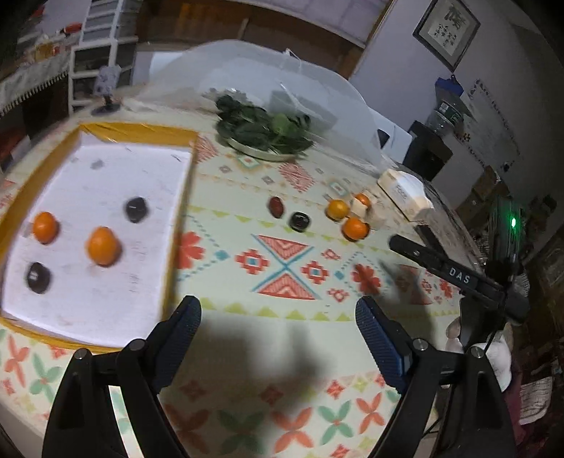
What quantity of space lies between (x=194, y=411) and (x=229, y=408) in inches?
1.16

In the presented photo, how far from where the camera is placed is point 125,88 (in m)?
0.453

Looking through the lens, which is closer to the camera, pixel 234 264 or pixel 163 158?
pixel 234 264

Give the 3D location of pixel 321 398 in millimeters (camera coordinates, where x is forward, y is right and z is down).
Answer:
(165, 39, 163)

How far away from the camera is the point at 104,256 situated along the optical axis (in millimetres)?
155

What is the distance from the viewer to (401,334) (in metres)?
0.074

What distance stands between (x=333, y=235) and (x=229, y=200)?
6.37 inches

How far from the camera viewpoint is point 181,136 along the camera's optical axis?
0.307 m

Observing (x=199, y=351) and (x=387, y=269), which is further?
(x=387, y=269)

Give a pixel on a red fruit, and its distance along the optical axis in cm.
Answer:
(276, 206), 30.0 cm

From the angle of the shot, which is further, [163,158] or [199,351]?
[163,158]

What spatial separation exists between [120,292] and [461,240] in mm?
938

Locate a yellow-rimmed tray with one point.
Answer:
(179,224)

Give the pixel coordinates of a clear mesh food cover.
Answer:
[317,83]

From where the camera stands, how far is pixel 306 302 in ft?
0.774

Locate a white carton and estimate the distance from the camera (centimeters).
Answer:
[407, 190], 47.6 centimeters

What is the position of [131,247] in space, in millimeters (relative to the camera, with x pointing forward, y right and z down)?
(193, -156, 17)

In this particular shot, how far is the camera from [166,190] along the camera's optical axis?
26.1cm

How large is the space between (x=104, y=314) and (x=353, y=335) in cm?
26.1

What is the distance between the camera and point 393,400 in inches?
7.06

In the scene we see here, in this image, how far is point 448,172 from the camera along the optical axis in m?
1.826

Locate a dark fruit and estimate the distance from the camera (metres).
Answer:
[299, 221], 0.294 metres
